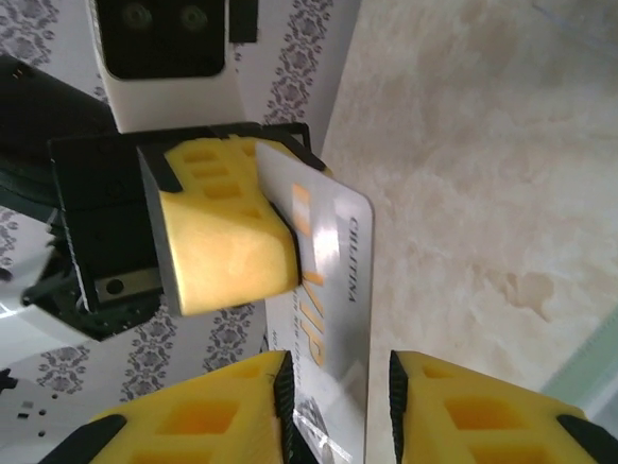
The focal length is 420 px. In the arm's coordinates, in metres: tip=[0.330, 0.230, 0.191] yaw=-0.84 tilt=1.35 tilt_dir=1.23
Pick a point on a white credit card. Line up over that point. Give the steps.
White credit card: pixel (320, 321)
Going straight down, the gripper lands at: (344, 371)
Gap right in the picture ≈ -0.004 m
Gap up in the picture ≈ 0.012 m
Picture right, in the arm's axes = (cos(yaw), sin(yaw)) = (cos(-0.84), sin(-0.84)) = (0.667, -0.745)
Picture up, in the arm's axes = (-sin(yaw), cos(yaw)) = (0.745, 0.667)
Move = gap right × picture right + gap up × picture up = -0.004 × (0.667, -0.745) + 0.012 × (0.745, 0.667) = (0.006, 0.011) m
Target = tip + move = (0.330, 0.230) + (0.006, 0.011) = (0.336, 0.241) m
Distance to move = √(0.006² + 0.011²) = 0.013 m
Lined up before moving (within 0.02 m)? 0.013 < 0.02, so yes
